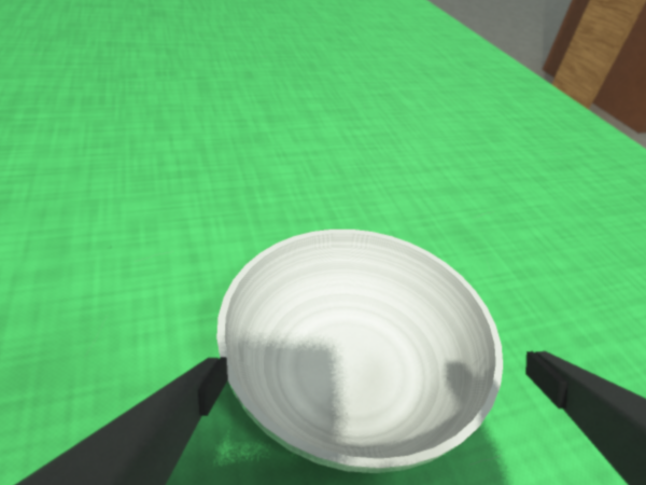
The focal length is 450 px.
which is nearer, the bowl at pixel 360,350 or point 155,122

The bowl at pixel 360,350.

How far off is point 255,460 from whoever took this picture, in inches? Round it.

7 inches.

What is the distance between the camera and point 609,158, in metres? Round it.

0.43 metres.

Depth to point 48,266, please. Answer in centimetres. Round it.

26 centimetres.

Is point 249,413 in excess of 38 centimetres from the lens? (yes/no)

No.

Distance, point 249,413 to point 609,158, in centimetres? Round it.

43 centimetres.

